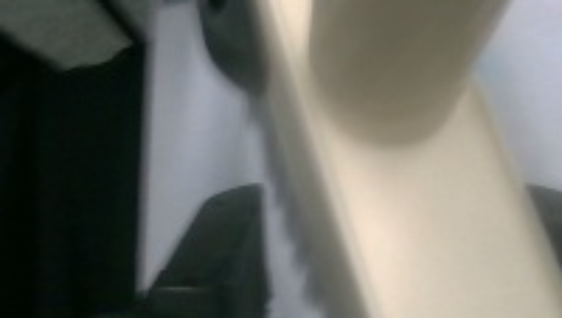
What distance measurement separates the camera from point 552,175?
0.695ft

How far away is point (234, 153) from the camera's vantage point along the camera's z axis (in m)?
0.224

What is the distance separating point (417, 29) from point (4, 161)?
0.245 m

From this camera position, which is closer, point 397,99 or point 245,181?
point 397,99

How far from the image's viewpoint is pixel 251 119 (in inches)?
9.14

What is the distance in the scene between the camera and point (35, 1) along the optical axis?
4.092 ft

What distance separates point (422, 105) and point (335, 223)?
21 millimetres

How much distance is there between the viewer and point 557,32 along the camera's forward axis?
0.255 meters

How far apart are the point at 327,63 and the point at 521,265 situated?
0.039 metres

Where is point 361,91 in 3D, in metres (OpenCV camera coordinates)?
(0.012, -0.009, 0.087)

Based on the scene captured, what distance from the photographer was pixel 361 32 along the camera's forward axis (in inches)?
3.13

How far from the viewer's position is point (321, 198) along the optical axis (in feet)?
0.288

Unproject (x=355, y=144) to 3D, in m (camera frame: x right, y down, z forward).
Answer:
(0.011, -0.002, 0.089)

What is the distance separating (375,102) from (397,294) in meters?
0.028

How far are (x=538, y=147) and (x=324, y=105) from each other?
0.156 m

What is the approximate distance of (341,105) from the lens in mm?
91

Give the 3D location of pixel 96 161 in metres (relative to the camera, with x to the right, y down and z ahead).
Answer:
(-0.079, 0.002, 0.275)

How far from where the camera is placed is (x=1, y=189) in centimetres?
27.0
